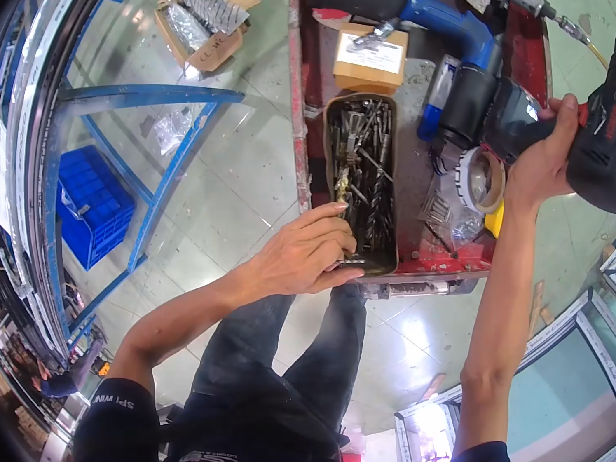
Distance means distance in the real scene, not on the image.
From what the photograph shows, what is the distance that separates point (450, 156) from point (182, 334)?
1.462 ft

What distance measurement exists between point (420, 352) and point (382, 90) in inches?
62.69

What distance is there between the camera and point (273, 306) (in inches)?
22.97

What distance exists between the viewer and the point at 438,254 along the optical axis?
0.376 meters

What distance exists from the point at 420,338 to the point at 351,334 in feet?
3.401

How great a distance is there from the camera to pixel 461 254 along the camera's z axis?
36.5cm

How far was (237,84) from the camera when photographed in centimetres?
85.2

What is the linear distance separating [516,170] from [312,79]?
26.8 centimetres

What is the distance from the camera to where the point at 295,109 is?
0.857 feet

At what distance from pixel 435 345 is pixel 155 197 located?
1743mm

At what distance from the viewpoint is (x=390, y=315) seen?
4.183 ft

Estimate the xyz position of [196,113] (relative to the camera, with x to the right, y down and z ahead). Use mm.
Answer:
(-494, -493, 931)

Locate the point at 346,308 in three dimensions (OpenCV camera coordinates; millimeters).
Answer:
(95, 200, 627)

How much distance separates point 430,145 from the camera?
1.000 feet

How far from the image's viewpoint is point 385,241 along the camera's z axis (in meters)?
0.360

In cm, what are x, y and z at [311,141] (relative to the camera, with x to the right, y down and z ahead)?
(0.3, -11.8, 32.0)

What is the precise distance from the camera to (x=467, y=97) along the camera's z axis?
226 millimetres

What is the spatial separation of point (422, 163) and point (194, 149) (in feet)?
3.274
